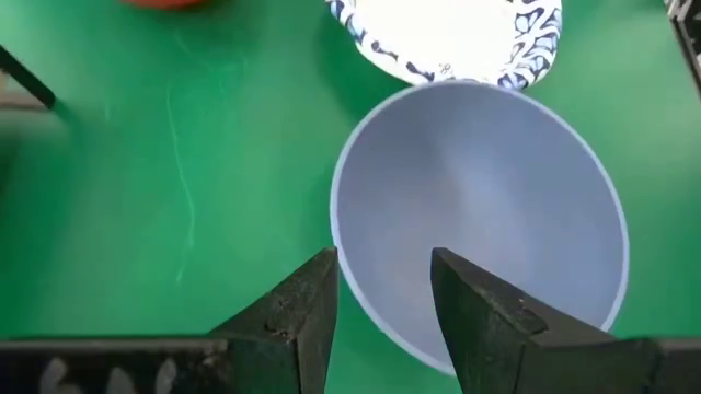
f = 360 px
Straight-line range from the fingertips to the grey-blue bowl at pixel (481, 208): 142 mm.
